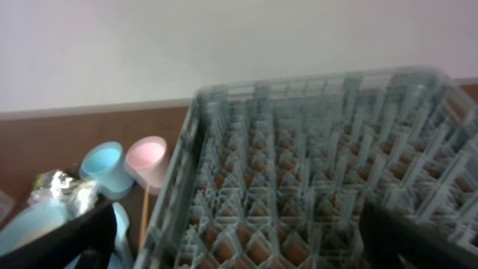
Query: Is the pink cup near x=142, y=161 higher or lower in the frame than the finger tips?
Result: higher
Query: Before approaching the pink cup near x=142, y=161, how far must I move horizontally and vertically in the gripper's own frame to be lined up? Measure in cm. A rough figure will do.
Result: left 18 centimetres and down 17 centimetres
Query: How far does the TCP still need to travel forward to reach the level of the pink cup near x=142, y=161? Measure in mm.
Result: ~326 millimetres
